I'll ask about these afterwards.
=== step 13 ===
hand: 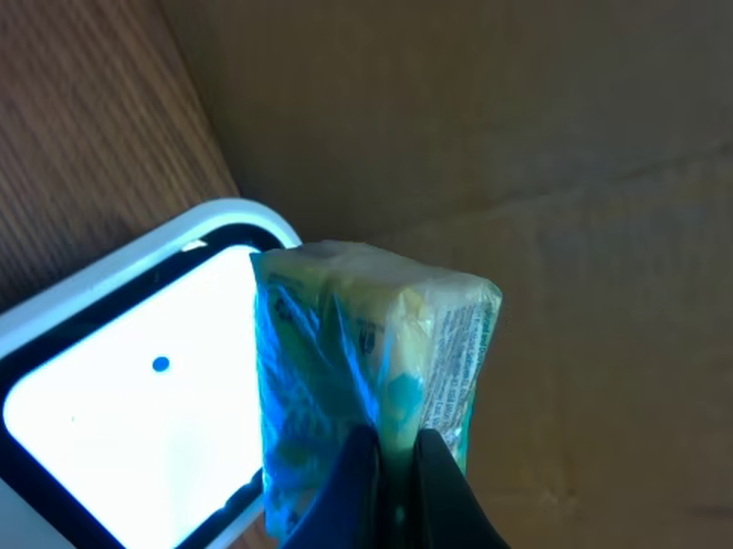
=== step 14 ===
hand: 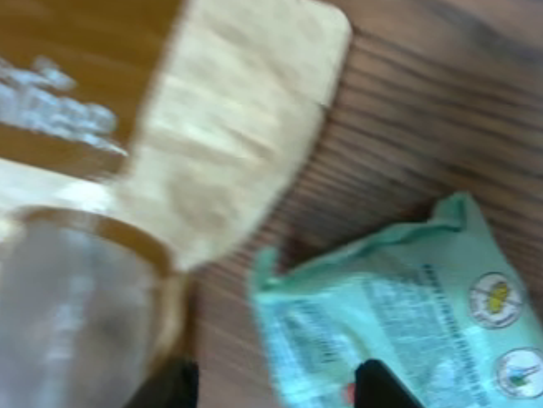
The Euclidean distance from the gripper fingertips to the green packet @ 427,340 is 5 centimeters.
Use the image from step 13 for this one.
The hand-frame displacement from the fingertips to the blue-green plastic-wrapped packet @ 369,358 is 1 centimeter to the left, 2 centimeters up and 0 centimeters back.
